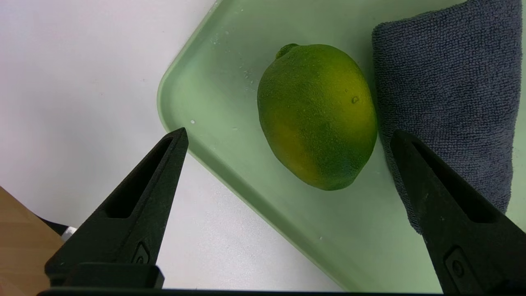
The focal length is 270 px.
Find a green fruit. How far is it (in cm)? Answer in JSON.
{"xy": [316, 115], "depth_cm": 12.5}
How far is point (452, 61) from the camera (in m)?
0.13
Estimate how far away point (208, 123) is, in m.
0.20
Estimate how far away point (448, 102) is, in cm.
13.3
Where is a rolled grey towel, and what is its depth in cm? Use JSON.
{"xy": [448, 98], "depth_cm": 13.3}
